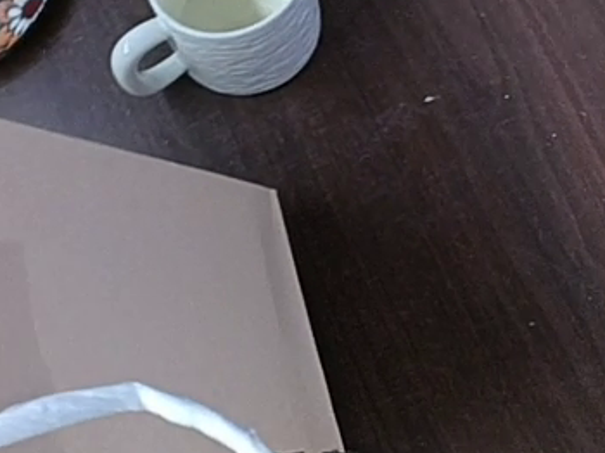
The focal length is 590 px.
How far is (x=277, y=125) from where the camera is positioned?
1.220 ft

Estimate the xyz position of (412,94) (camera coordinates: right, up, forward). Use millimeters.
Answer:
(71, 85, 369)

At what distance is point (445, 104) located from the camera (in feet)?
1.205

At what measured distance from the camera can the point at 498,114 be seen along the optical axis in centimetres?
36.5

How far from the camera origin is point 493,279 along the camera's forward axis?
356 millimetres

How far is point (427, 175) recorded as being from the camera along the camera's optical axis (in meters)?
0.364

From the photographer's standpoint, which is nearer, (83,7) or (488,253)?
(488,253)

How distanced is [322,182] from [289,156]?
1.05 inches

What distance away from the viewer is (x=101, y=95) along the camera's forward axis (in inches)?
14.97

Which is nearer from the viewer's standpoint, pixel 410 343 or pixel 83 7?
pixel 410 343

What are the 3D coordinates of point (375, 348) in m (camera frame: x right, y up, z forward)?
(0.045, -0.076, 0.356)

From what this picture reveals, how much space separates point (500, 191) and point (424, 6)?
135 millimetres

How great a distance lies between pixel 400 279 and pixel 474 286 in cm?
4.7

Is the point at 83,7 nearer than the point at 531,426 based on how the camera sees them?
No

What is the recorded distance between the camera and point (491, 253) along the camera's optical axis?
1.173 ft

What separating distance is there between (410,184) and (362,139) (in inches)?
1.65

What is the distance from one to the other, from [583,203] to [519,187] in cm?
4.7

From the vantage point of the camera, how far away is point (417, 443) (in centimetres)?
35.0

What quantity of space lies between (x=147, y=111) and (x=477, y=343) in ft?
0.858

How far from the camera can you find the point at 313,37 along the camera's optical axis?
13.90 inches

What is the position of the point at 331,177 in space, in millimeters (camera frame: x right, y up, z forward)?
(18, 31, 367)
